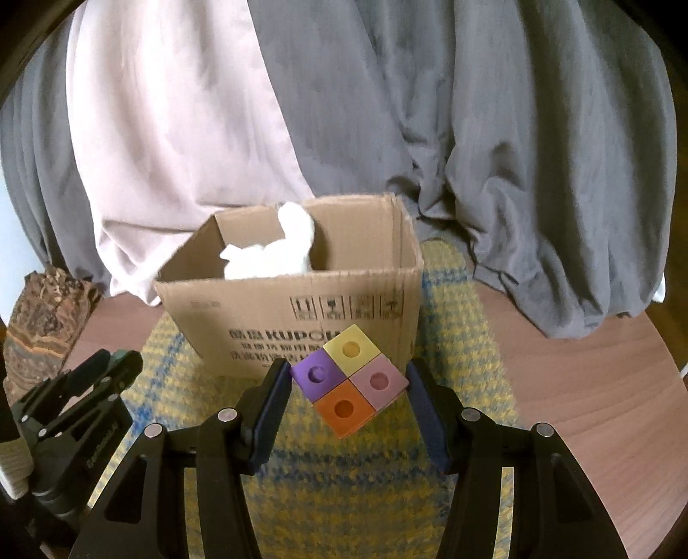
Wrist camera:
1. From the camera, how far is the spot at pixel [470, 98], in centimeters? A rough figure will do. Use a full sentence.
From where the picture was taken, the spot at pixel [470, 98] is about 22 cm away.
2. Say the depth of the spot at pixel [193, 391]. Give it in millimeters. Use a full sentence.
Along the camera's viewing axis, the spot at pixel [193, 391] is 276 mm out.
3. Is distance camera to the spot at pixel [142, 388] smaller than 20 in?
Yes.
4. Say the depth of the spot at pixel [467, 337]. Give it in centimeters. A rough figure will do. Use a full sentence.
The spot at pixel [467, 337] lies at roughly 30 cm from the camera.
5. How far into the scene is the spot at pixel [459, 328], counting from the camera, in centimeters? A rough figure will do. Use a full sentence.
The spot at pixel [459, 328] appears at a camera distance of 32 cm.
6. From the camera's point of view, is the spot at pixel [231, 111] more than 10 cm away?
Yes.
